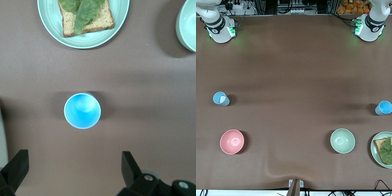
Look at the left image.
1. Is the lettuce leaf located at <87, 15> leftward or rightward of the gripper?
Right.
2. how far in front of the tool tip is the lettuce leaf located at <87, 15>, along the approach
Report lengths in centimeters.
18.4cm.
